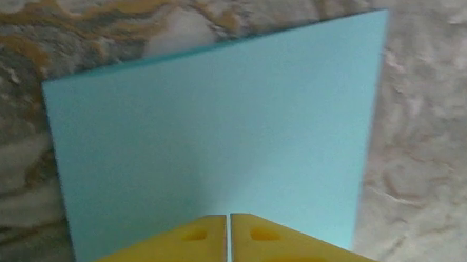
### The sheet at [215, 122] — how far ahead of the fingertips along the approach axis (millimetres)?
Moving straight along its axis, the tool tip reaches the level of the sheet at [215, 122] after 17 millimetres.

### Work out how much the end effector should move sideways and vertically to point at the sheet at [215, 122]. Report lengths in millimetres.
The sideways and vertical offset from the gripper's axis to the sheet at [215, 122] is 3 millimetres left and 20 millimetres up.

